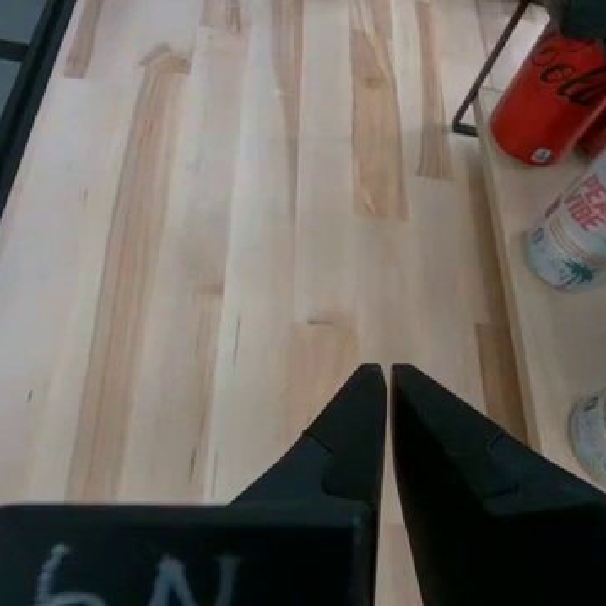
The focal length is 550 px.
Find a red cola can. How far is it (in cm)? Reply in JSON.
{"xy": [562, 88], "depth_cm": 35.3}
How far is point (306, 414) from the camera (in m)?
0.334
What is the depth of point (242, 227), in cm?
38.5
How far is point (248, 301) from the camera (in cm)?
36.0
